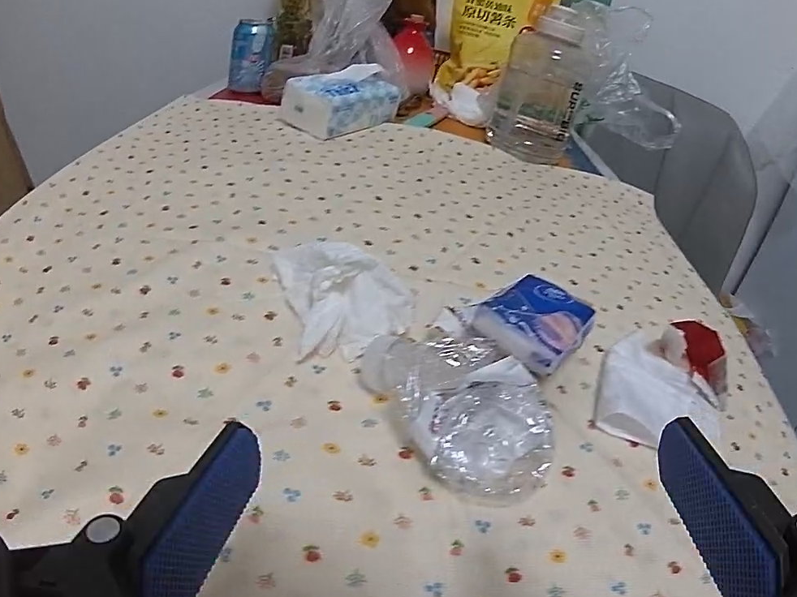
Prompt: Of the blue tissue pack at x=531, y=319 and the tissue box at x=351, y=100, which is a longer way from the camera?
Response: the tissue box

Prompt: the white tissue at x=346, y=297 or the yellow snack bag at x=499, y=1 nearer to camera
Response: the white tissue

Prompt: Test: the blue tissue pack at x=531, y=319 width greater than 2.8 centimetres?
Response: yes

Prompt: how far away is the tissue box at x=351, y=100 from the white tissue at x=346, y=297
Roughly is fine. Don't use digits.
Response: thirty-six centimetres

